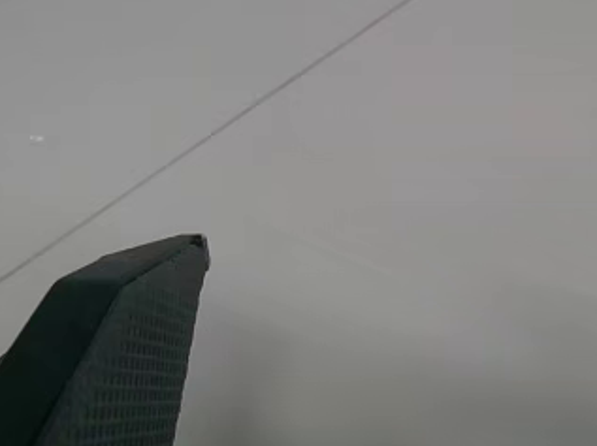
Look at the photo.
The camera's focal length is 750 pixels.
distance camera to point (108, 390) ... 7.3 centimetres.
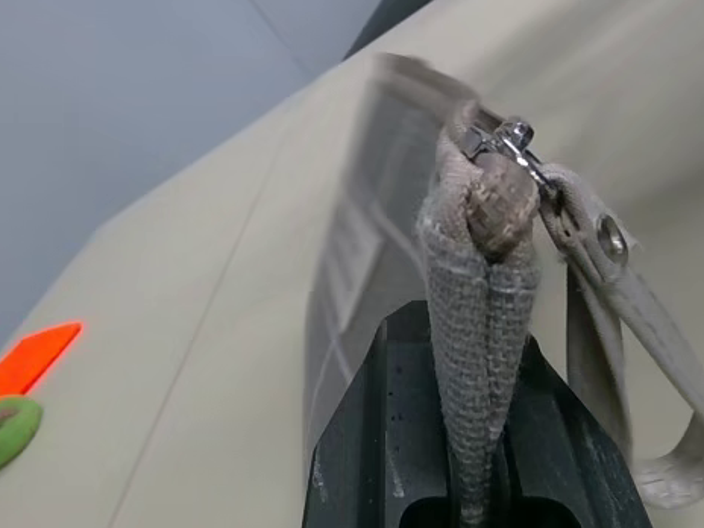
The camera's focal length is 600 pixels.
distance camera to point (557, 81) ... 31.6 centimetres.
